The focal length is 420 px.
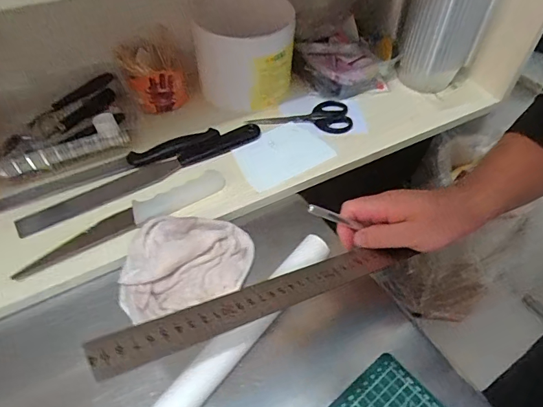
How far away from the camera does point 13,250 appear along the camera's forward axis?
46.0 centimetres

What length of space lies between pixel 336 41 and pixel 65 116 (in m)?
0.435

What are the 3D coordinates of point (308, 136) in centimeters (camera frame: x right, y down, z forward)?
(5.3, -9.5, 59.9)

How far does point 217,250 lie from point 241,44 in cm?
27.2

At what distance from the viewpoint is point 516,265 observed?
1.005 metres

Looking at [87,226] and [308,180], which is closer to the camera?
[87,226]

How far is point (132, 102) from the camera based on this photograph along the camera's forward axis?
0.602 m

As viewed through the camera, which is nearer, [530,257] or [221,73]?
[221,73]

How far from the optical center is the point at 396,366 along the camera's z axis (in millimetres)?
395

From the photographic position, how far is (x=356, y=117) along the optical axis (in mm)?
634

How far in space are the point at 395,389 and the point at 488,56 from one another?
1.677 feet

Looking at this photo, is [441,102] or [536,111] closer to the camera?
[536,111]

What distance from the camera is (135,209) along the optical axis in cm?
49.3

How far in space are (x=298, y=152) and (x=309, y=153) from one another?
0.053 ft

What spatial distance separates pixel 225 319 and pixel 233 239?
185 millimetres

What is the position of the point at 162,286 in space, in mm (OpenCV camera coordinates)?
(-115, 88, 438)

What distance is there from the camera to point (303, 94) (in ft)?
2.192

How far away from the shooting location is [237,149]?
574 mm

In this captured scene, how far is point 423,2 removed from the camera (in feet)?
2.120

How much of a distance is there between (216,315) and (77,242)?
247 mm

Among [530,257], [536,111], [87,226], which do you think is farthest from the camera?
[530,257]

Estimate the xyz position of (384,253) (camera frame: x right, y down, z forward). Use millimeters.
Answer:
(109, 48, 395)

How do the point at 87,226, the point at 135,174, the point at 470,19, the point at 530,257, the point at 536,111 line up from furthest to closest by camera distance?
1. the point at 530,257
2. the point at 470,19
3. the point at 135,174
4. the point at 87,226
5. the point at 536,111
